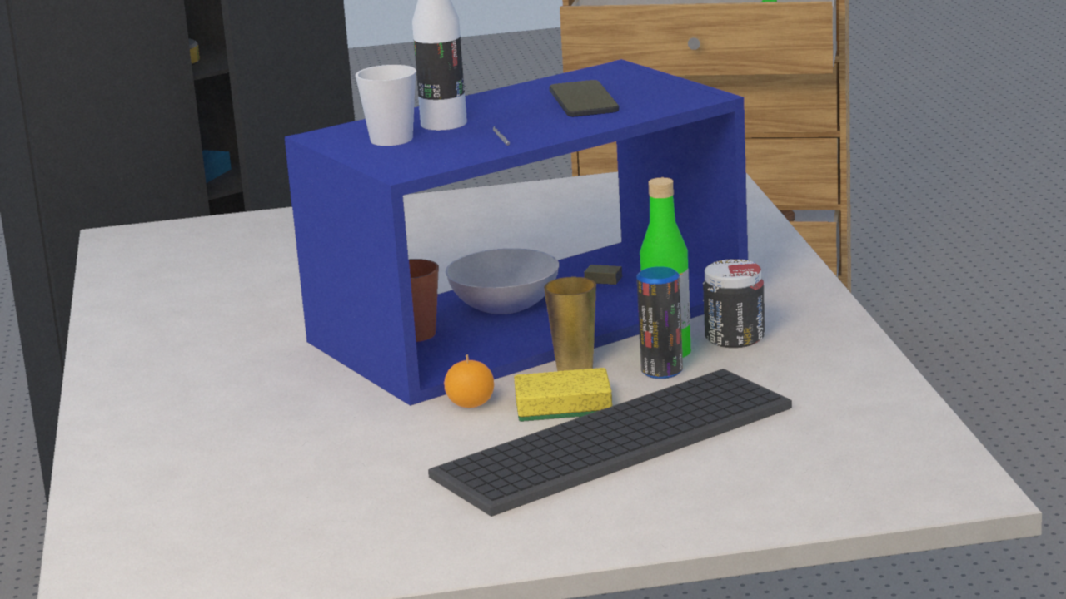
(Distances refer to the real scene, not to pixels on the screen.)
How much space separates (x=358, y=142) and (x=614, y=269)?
443 mm

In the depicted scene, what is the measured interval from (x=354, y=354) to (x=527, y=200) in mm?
698

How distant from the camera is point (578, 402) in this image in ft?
8.44

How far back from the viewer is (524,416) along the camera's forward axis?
2575 millimetres

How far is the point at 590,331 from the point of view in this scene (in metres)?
2.69

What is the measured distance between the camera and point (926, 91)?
6.28m

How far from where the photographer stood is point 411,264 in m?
2.82

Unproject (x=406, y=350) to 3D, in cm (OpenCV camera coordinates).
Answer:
(-15.5, 6.3, 261.7)

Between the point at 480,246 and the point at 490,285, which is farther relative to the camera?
the point at 480,246

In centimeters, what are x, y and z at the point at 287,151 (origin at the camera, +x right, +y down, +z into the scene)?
(-31.8, -19.1, 276.3)

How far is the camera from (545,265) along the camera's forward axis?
292.2cm

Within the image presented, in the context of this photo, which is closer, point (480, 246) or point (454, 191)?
point (480, 246)

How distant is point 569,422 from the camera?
2527 millimetres

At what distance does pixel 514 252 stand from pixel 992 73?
12.425 ft

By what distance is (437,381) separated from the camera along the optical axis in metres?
2.67

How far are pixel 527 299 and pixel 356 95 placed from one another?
3.88m

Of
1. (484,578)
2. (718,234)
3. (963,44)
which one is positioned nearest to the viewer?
(484,578)
